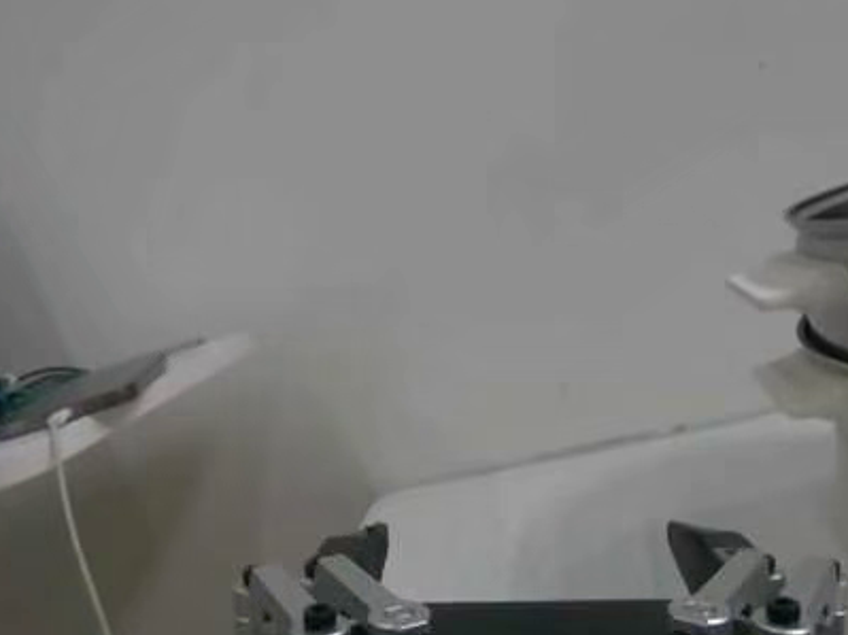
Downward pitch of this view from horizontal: 7 deg
